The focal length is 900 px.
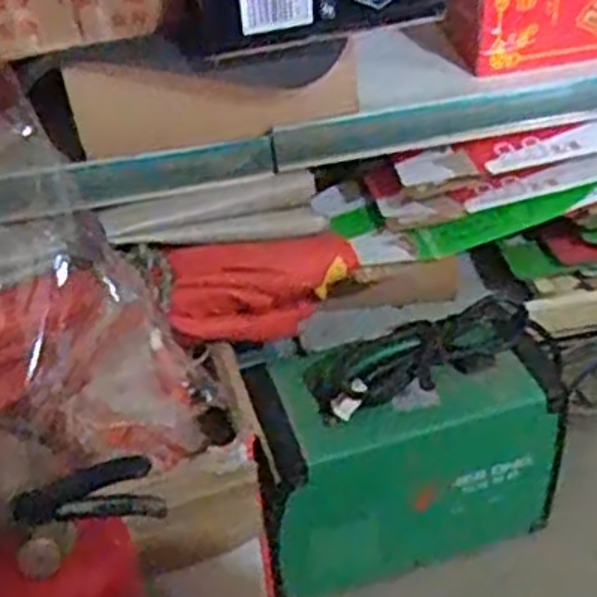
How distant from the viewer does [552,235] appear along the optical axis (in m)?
1.125

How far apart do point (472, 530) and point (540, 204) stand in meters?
0.393

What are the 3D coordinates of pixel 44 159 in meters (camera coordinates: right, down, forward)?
(-0.267, -0.146, 0.934)

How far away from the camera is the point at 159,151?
96.8cm

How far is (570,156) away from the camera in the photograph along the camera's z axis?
1058 millimetres

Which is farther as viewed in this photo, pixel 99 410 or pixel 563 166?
pixel 563 166

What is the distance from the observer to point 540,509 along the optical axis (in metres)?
1.086

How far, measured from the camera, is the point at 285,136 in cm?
99.4

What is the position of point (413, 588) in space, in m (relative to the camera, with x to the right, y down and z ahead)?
(0.134, 0.338, 1.083)

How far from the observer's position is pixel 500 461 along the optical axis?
1032 millimetres

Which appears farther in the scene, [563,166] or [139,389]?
[563,166]

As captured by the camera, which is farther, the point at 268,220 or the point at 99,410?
the point at 268,220

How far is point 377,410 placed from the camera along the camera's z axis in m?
0.995

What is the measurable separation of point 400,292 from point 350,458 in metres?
0.294

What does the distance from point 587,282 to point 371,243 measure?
29.2cm

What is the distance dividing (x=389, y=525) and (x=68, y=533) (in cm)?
44.8

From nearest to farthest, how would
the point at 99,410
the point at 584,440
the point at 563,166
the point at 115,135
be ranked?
the point at 99,410, the point at 115,135, the point at 563,166, the point at 584,440

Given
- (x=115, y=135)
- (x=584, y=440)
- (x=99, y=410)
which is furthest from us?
(x=584, y=440)

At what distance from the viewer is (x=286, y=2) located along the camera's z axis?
2.724 ft

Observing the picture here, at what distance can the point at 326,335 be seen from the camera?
115.9 centimetres

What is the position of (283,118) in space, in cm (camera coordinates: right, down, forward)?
(-1.6, -19.6, 97.7)

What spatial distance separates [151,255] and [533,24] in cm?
51.0

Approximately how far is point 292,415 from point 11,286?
32.9 centimetres
